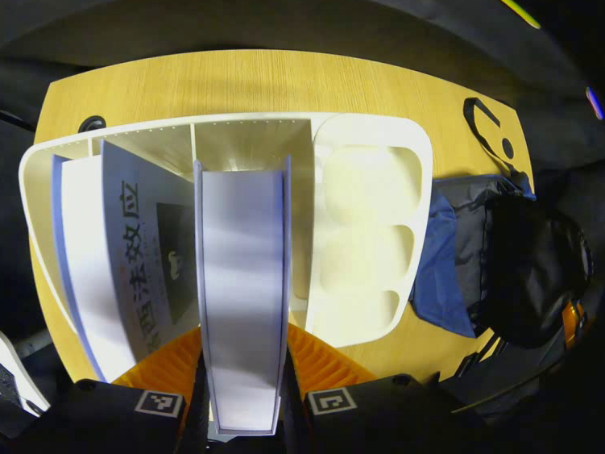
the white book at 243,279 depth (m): 0.102
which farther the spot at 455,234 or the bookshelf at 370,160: spot at 455,234
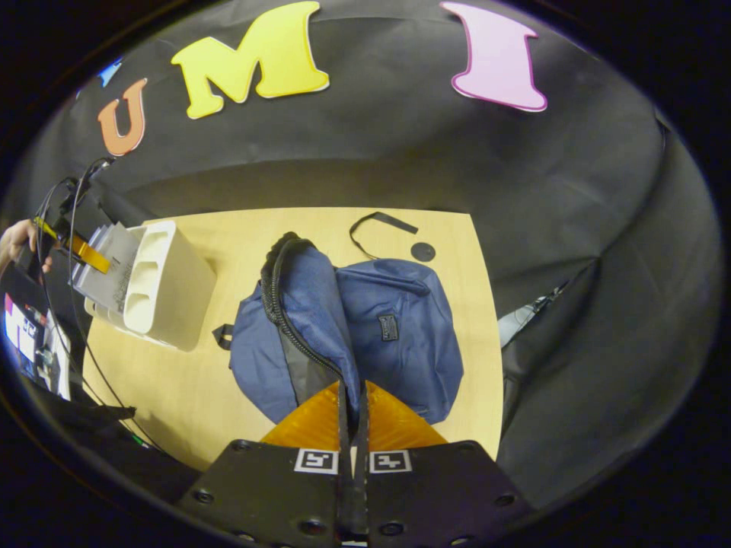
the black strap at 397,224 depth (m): 0.590
